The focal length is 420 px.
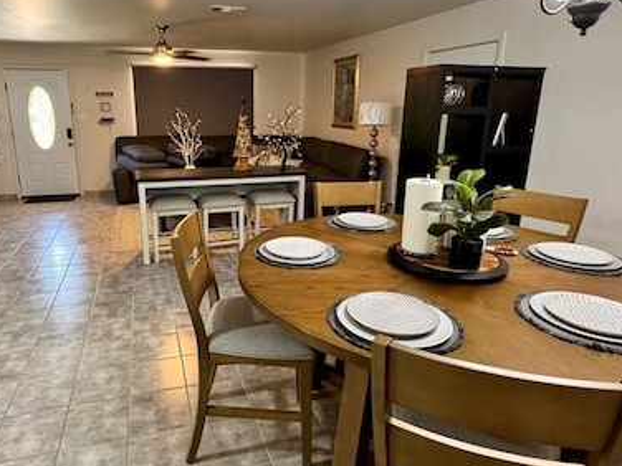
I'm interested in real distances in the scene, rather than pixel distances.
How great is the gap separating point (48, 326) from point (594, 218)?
143 inches

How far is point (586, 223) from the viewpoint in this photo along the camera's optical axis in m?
3.08

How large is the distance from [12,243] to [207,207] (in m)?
2.21

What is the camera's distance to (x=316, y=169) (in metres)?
6.01

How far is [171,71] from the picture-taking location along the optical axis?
6403 mm

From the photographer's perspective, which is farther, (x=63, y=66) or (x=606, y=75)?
(x=63, y=66)

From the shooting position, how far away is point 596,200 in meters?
3.01

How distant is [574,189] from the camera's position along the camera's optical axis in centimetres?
315

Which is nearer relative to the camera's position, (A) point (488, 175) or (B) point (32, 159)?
(A) point (488, 175)

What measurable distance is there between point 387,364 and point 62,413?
1.72m

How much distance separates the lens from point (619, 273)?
1.71 metres

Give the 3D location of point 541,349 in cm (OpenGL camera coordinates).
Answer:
(56, -29, -116)

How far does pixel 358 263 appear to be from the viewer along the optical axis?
5.42 ft

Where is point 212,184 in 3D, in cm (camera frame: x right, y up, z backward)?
(-95, 46, -374)

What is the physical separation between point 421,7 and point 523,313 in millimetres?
3418

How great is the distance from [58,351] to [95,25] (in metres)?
3.45

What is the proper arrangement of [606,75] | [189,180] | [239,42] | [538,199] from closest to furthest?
[538,199], [606,75], [189,180], [239,42]

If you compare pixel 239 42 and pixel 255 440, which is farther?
pixel 239 42

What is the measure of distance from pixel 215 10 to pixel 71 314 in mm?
2823

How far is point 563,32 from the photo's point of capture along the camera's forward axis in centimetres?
306

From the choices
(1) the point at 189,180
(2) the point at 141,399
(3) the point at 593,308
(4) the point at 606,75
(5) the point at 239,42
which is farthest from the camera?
(5) the point at 239,42

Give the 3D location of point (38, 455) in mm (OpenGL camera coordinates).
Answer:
(-1126, -909, -1600)

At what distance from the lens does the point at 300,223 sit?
2.11m
